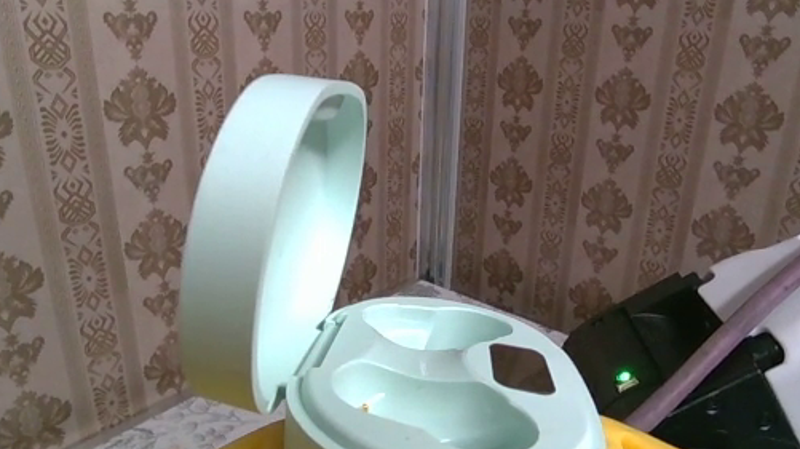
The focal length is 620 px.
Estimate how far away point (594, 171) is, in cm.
78.2
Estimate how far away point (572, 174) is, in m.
0.80
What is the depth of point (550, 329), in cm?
80.5
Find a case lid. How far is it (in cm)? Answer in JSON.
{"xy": [272, 219], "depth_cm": 5.6}
